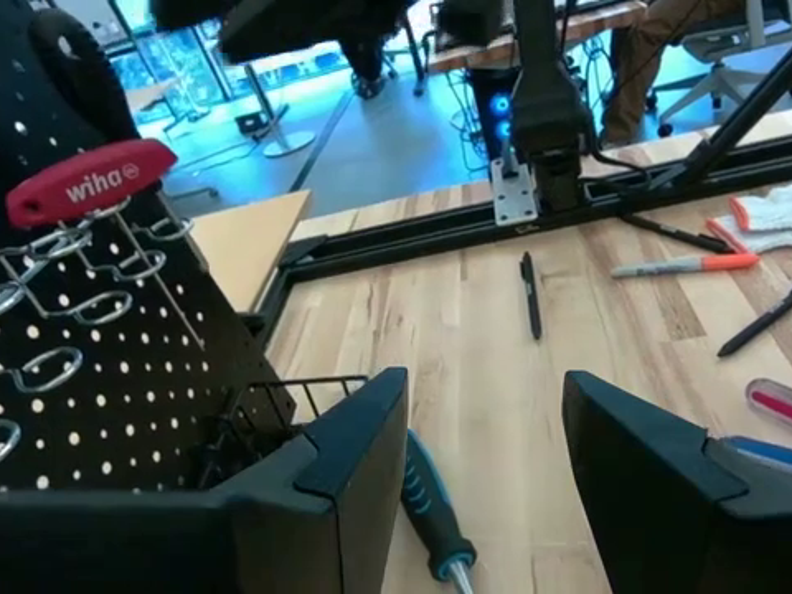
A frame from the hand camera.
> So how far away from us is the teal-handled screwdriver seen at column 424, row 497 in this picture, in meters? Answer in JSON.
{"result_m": 0.371}
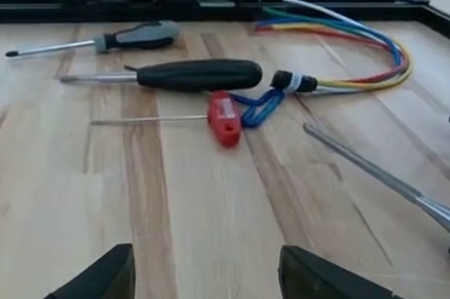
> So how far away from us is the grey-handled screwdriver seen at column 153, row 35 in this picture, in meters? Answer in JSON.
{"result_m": 0.458}
